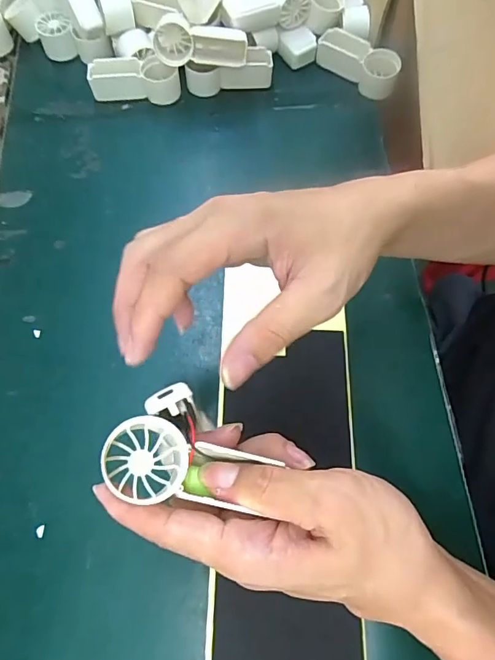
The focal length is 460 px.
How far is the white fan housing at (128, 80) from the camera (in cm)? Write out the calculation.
Edges: (87, 80), (180, 80)
Real size ≈ 9.8 cm
Size in the image = 180 - 87 = 93 px
Depth = focal length * real size / size in the image = 460 * 9.8 / 93 = 48.5 cm
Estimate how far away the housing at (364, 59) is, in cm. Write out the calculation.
Edges: (317, 47), (396, 82)
Real size ≈ 9.3 cm
Size in the image = sqrt((396 - 317)^2 + (82 - 47)^2) = 86 px
Depth = focal length * real size / size in the image = 460 * 9.3 / 86 = 49.7 cm
